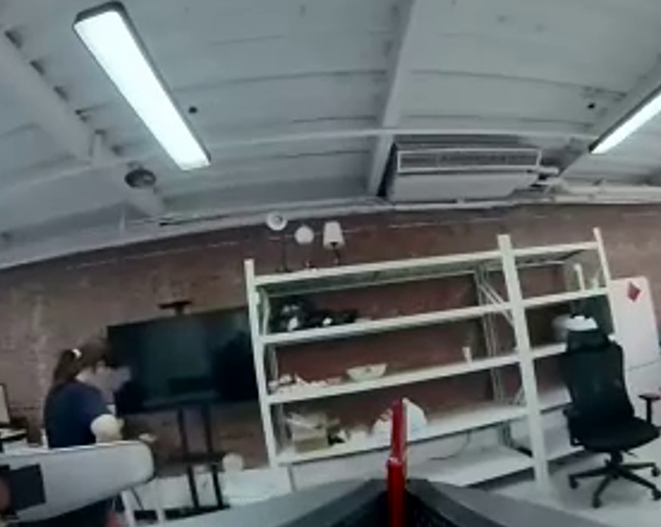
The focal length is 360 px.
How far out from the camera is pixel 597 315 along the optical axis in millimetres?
2591

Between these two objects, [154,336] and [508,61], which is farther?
[154,336]

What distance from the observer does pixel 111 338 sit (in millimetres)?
2650

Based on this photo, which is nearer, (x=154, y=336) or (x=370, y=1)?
(x=370, y=1)

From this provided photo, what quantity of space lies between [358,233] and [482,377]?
171.8 centimetres

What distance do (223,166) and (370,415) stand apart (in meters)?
2.37

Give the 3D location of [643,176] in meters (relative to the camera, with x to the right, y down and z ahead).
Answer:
(3.688, -1.194, 3.357)

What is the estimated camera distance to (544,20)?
1.60 metres

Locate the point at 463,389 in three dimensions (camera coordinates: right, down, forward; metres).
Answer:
(1.131, 1.087, 2.850)

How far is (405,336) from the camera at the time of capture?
300.0 cm

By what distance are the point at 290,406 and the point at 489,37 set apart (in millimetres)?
2943

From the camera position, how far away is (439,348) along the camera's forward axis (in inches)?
116.89

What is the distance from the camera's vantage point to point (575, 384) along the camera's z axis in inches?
80.30

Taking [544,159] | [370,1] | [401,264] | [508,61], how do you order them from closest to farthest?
[370,1] → [508,61] → [401,264] → [544,159]

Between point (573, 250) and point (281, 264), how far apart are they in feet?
8.33

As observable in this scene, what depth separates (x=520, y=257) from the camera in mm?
2710

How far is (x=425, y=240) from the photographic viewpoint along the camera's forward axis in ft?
10.71
